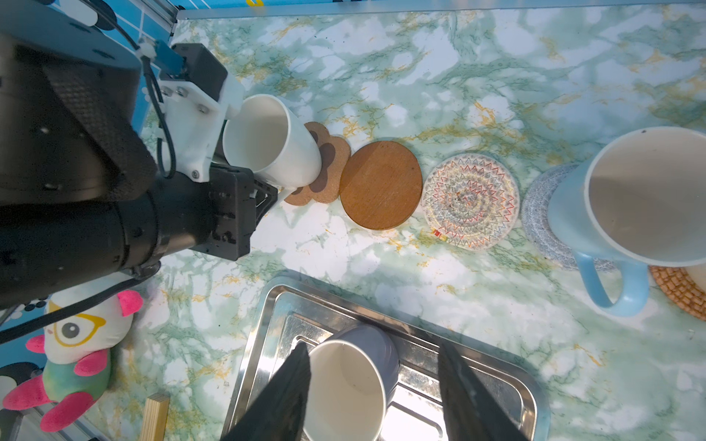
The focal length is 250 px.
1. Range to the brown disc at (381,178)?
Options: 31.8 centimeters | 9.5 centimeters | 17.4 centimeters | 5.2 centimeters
31.8 centimeters
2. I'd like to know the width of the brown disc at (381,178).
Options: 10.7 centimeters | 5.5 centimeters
10.7 centimeters
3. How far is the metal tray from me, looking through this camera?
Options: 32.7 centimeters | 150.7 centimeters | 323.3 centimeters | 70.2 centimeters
32.7 centimeters
